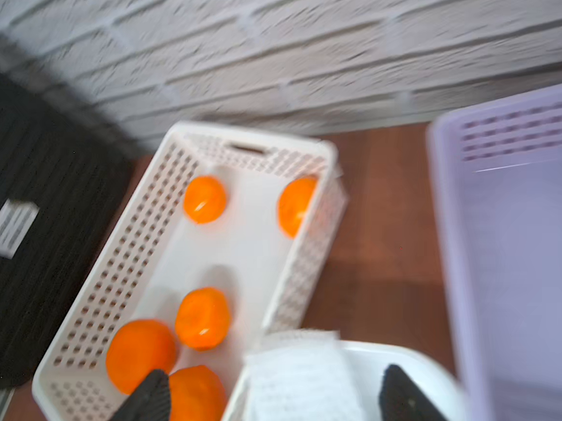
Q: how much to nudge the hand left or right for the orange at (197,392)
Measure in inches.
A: 2.8in left.
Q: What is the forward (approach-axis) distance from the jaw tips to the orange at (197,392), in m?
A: Approximately 0.126m.
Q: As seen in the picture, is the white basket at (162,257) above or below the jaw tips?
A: Above.
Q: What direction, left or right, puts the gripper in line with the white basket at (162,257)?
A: Left.
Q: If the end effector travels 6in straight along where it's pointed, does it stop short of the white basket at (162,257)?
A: Yes.
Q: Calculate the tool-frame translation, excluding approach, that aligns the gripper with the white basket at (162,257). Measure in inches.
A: 6.5in left, 7.2in down.
